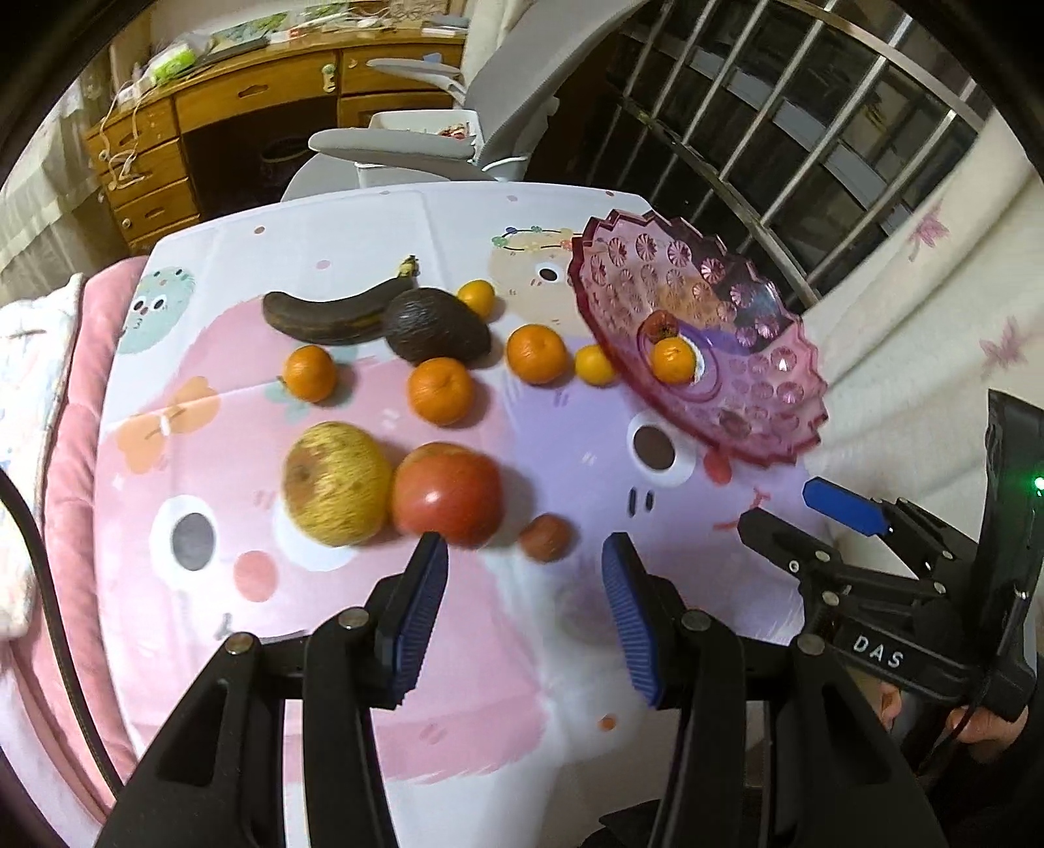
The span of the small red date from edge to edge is 0.033 meters.
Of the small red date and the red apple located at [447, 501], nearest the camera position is the red apple.
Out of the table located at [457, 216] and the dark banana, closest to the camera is the dark banana.
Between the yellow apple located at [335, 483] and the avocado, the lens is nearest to the yellow apple.
